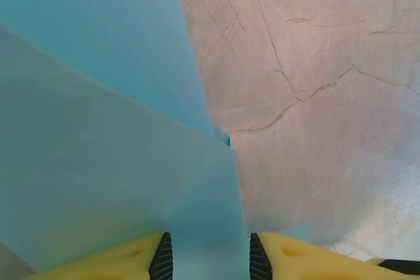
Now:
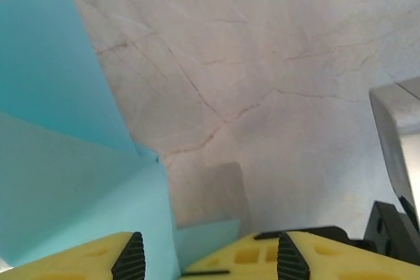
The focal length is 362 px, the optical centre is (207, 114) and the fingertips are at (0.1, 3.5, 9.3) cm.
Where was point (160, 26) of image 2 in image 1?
out of view
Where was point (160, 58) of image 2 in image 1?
[243, 1]
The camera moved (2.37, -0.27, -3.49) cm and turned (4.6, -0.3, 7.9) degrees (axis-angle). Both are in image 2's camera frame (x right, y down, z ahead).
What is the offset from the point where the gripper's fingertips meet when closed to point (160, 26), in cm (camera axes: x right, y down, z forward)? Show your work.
Match in image 1: out of view, so can't triangulate
Depth: about 13.2 cm
Right of the camera = (x - centre x) * depth / focal length = (160 - 207) * 13.2 / 362 = -1.7 cm
Down from the camera = (y - centre y) * depth / focal length = (26 - 114) * 13.2 / 362 = -3.2 cm
From the fingertips = (right, down, depth) - fingertips = (-1.7, -3.2, 13.2) - (0.1, 3.5, 9.3) = (-1.8, -6.7, 3.9) cm
If I closed now, would that point be between the fingertips? no
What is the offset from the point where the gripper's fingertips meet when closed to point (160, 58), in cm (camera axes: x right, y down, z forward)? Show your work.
Match in image 1: (243, 1)
Lens distortion: small
With the camera's turn undone = (243, 1) rotated by (-4.6, 0.3, -7.9) degrees = (231, 28)
Disparity in x = 231 - 160 = 71 px
Pixels from centre = 231 - 207 = 24 px
Depth = (focal length * move right - pixels from centre * move ahead) / disparity = (362 * 2.37 - 24 * (-3.49)) / 71 = (857.94 - (-83.76)) / 71 = 941.7 / 71 = 13.3 cm
Right of the camera = (x - centre x) * depth / focal length = (160 - 207) * 13.3 / 362 = -1.7 cm
Down from the camera = (y - centre y) * depth / focal length = (58 - 114) * 13.3 / 362 = -2.1 cm
From the fingertips = (right, down, depth) - fingertips = (-1.7, -2.1, 13.3) - (0.1, 3.5, 9.3) = (-1.8, -5.6, 4.0) cm
If I closed now, would that point be between the fingertips? no
